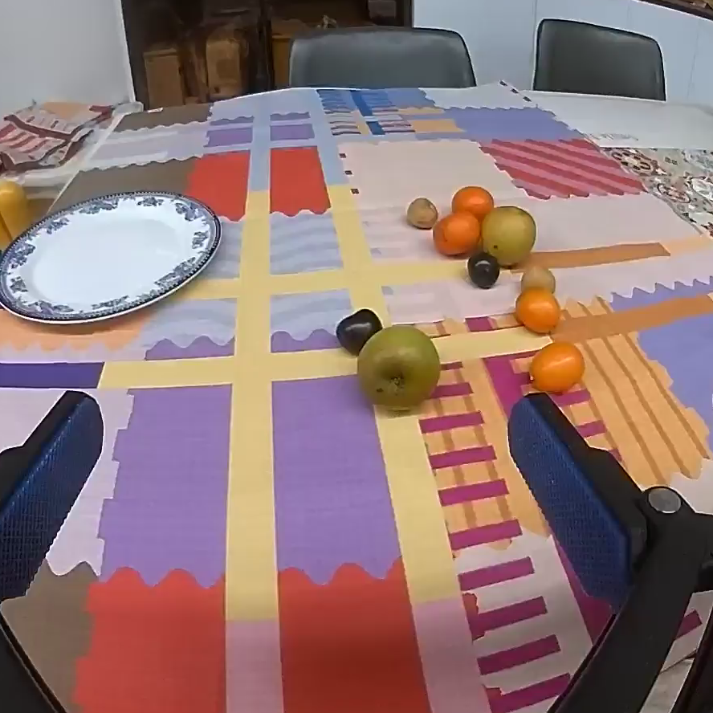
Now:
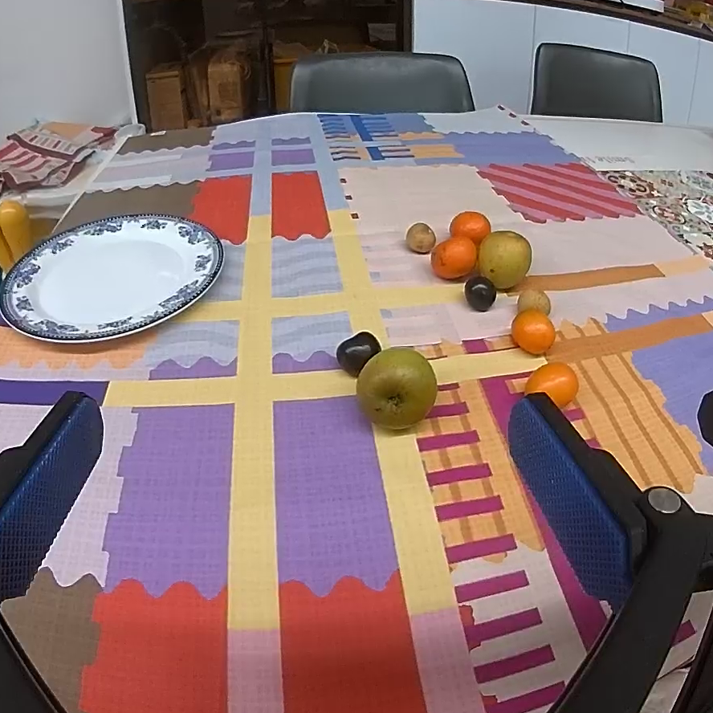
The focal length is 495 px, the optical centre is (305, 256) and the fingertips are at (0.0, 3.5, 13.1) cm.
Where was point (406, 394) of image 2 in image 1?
[408, 375]
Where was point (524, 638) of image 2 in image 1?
[529, 628]
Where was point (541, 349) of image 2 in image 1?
[546, 328]
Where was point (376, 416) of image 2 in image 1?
[377, 396]
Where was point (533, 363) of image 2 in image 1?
[538, 342]
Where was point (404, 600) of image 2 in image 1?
[406, 589]
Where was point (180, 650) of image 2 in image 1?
[176, 642]
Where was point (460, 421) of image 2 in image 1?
[463, 401]
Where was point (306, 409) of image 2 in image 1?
[305, 389]
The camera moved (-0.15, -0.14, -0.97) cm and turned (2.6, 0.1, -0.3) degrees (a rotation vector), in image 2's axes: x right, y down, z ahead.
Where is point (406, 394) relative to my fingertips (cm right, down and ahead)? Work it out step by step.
Match in image 1: (408, 375)
Lens distortion: small
Corrected for the turn = (408, 375) rotated by (-2.6, -0.1, 0.3) degrees = (408, 400)
Shift in y = 400 - 394 = 6 px, too small to triangulate
Estimated depth ~ 26.7 cm
Right of the camera ~ 5.7 cm
Down from the camera ~ 7.8 cm
From the fingertips = (right, down, depth) - fingertips = (5.7, 7.8, 26.7) - (0.0, 3.5, 13.1) = (5.7, 4.3, 13.6) cm
Would closing now pinch that exact spot? no
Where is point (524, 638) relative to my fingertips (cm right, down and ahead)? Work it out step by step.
Match in image 1: (529, 628)
Lens distortion: too large to triangulate
Estimated depth ~ 16.4 cm
Right of the camera ~ 10.4 cm
Down from the camera ~ 18.1 cm
From the fingertips = (right, down, depth) - fingertips = (10.4, 18.1, 16.4) - (0.0, 3.5, 13.1) = (10.4, 14.6, 3.3) cm
Would closing now pinch that exact spot? no
